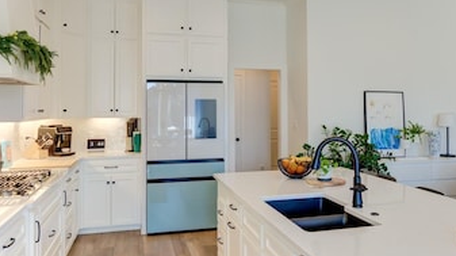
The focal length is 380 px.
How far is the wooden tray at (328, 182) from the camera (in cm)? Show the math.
Opposite edges: (306, 182), (346, 182)
Physical span ≈ 28.7 cm
Span in the image = 346 - 306 = 40 px
Distance from the camera = focal length · physical span / span in the image = 380 · 28.7 / 40 = 272.6 cm
